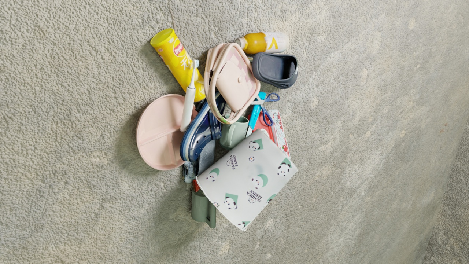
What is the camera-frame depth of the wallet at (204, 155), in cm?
112.3
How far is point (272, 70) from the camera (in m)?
1.05
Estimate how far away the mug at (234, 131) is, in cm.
111.7
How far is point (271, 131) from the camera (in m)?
1.18
